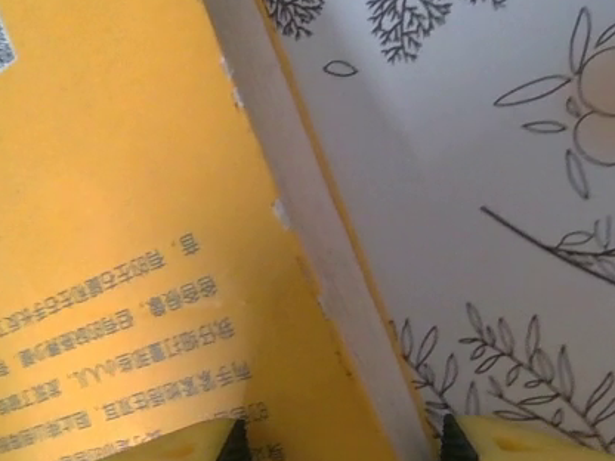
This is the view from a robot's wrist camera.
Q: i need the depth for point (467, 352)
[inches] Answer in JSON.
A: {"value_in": 4}
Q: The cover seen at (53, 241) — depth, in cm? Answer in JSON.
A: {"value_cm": 10}
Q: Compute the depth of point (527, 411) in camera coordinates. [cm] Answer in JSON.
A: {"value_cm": 9}
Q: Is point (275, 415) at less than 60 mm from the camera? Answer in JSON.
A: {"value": false}
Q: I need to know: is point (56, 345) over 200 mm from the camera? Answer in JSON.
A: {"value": false}
